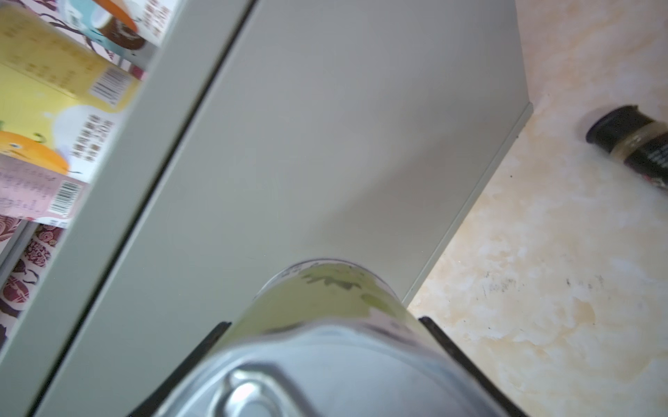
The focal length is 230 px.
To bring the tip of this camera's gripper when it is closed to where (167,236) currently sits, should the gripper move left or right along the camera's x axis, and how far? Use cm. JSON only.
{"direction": "left", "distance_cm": 8.4}

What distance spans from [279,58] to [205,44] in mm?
35

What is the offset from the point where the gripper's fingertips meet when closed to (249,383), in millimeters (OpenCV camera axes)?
(-16, -12, -42)

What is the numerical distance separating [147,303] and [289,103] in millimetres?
135

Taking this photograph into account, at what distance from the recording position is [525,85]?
27.8 cm

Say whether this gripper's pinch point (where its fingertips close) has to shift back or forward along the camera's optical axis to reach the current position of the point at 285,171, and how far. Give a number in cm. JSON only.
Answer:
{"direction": "forward", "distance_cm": 5.5}

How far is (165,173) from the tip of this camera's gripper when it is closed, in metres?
0.101

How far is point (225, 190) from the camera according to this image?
0.134 m

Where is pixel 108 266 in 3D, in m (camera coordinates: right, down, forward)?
(-0.109, 0.032, 0.117)

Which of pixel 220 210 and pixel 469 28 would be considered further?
pixel 469 28

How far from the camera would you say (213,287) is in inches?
6.06

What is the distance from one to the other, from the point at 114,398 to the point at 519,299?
1.182ft

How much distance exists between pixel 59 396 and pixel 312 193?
17.7 cm

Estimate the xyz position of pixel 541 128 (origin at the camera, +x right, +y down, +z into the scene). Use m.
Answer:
(0.275, -0.082, 0.296)

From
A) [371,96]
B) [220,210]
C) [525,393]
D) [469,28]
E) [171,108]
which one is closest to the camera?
[171,108]

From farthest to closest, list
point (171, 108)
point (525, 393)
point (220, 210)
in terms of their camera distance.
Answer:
point (525, 393), point (220, 210), point (171, 108)

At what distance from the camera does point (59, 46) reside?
0.124m

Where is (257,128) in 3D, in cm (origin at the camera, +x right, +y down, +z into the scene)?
(-3.7, -3.6, 13.1)

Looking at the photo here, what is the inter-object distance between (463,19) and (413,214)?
16.4cm

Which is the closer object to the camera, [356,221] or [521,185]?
[356,221]

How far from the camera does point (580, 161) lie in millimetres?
260

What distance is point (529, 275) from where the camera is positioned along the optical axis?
256 mm

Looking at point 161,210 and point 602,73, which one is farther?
point 602,73

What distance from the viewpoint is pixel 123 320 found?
13.1 centimetres

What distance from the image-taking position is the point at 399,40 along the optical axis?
0.159 metres

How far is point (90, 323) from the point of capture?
12.2 centimetres
